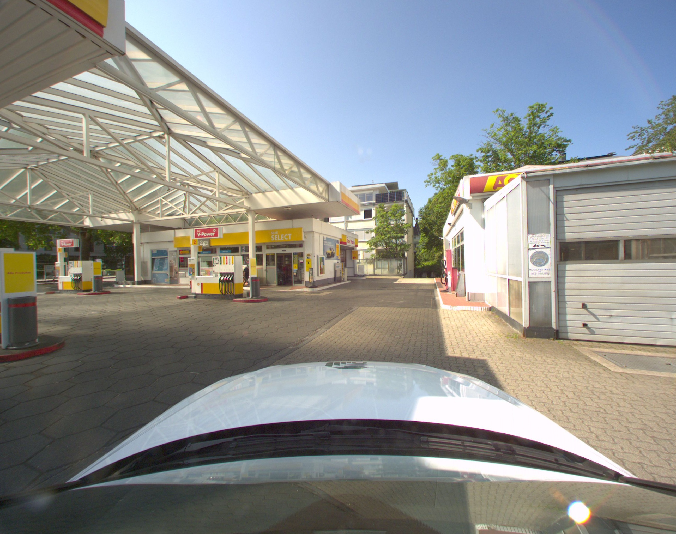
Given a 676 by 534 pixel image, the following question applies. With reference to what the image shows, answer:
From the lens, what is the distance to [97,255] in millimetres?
67649

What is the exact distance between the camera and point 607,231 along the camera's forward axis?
491 cm

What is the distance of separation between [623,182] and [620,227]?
2.75ft

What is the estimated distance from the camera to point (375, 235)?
33.2 metres

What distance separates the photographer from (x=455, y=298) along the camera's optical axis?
9.63 metres

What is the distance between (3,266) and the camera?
5.09 metres

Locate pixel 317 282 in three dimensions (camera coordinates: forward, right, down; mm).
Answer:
(16507, -1641, 1104)

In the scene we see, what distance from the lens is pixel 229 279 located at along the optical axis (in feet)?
36.9

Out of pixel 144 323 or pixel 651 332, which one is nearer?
pixel 651 332

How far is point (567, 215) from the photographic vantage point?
5.12 metres

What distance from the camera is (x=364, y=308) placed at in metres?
8.64

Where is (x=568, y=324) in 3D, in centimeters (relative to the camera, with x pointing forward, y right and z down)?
(517, 462, 119)

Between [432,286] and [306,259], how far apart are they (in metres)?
8.15

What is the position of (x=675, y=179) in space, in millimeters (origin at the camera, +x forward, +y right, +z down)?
(4591, 6043, -1543)

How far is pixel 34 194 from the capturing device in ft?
48.6

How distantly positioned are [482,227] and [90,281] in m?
21.0

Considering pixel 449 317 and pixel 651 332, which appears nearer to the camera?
pixel 651 332

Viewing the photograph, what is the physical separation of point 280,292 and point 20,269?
9480 millimetres

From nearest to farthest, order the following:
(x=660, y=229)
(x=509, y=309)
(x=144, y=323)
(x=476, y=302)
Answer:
(x=660, y=229), (x=509, y=309), (x=144, y=323), (x=476, y=302)

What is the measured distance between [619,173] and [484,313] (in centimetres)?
428

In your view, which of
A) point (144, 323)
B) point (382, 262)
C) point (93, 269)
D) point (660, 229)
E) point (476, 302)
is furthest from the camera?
point (382, 262)

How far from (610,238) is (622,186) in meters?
0.98
